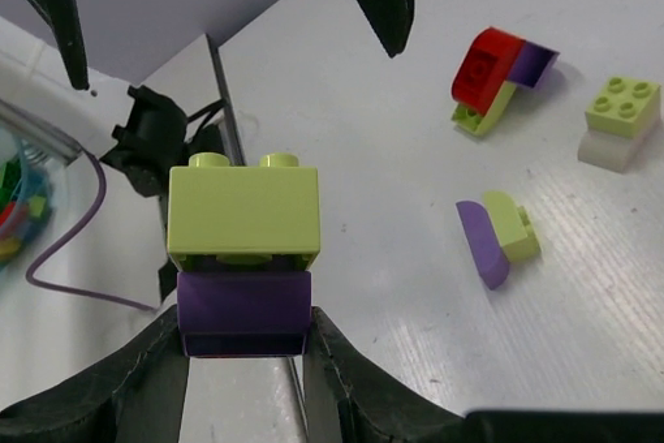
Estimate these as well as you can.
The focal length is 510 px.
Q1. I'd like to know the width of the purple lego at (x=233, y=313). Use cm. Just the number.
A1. 3.1

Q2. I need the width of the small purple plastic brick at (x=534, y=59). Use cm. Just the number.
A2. 2.5

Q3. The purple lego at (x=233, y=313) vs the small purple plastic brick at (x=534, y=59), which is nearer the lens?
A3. purple lego

